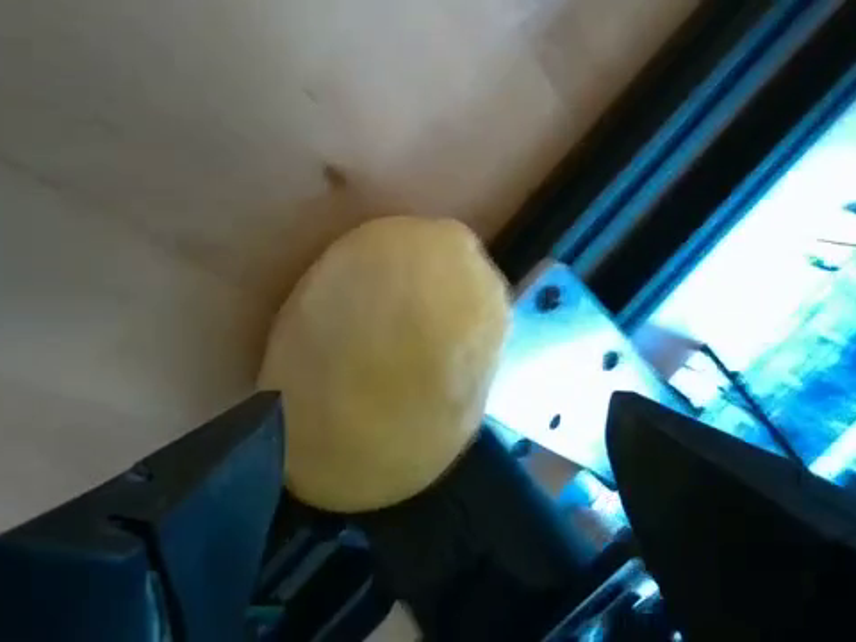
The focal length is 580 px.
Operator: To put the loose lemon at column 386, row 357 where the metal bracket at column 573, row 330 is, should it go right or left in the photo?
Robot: right
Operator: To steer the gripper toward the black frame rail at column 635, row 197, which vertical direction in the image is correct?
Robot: up
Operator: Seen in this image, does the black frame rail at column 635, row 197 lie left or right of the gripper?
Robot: right
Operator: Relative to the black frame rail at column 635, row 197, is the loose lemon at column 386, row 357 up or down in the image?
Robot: down
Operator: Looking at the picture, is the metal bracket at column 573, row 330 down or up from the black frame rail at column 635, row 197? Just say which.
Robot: down
